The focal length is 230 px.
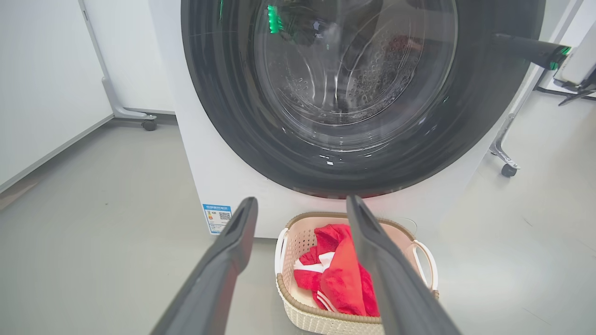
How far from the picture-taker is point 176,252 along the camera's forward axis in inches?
20.19

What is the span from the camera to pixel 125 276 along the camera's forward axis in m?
0.451

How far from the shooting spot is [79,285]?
0.417 m

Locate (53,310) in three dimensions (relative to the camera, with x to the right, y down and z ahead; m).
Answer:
(-0.441, 0.239, 0.377)

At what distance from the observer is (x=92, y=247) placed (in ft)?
1.559

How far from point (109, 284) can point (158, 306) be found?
11.1cm

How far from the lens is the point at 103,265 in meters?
0.454

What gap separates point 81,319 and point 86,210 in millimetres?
266

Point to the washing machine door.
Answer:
[223,92]

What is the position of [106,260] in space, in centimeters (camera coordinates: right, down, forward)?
(-40.6, 17.5, 46.3)

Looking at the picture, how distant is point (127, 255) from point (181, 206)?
0.537 feet

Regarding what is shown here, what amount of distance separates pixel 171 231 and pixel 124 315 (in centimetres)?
18.9

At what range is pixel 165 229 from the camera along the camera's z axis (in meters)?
0.547

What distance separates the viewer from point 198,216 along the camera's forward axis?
0.595 meters

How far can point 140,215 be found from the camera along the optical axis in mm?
558
